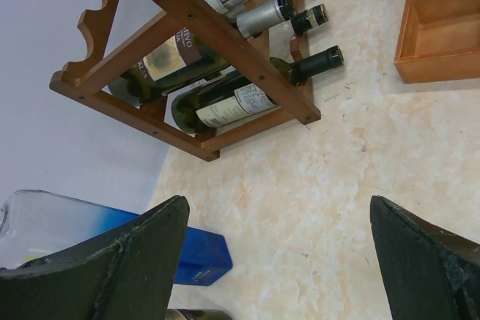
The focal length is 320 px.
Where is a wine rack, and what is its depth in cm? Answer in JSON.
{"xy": [79, 81], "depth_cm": 38.2}
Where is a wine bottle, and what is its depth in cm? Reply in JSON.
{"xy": [226, 99], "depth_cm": 49.0}
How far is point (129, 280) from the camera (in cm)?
9.2
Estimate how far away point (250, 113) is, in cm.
50.4
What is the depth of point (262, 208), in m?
0.471
